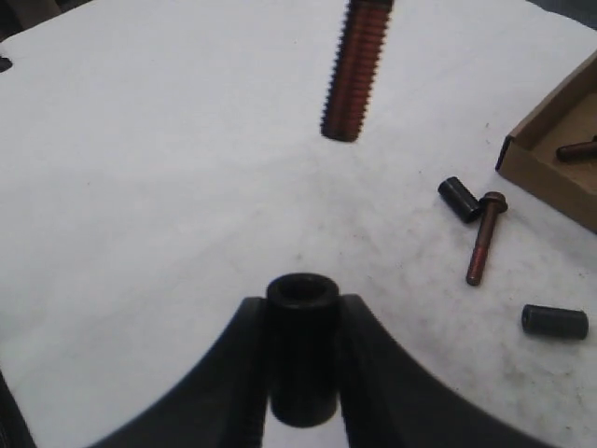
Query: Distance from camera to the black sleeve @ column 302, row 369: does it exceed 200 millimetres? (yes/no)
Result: No
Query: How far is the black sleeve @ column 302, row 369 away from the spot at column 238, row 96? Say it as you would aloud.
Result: Three hundred eighty-eight millimetres
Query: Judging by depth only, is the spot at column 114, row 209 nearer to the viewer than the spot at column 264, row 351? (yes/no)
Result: No
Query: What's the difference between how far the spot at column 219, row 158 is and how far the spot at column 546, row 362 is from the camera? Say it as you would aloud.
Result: One hundred twenty-seven millimetres
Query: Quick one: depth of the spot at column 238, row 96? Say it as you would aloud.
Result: Four hundred sixty-one millimetres
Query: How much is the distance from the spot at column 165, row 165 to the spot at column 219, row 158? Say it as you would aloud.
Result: Forty-nine millimetres
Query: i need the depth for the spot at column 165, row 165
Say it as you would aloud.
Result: Four hundred fifteen millimetres
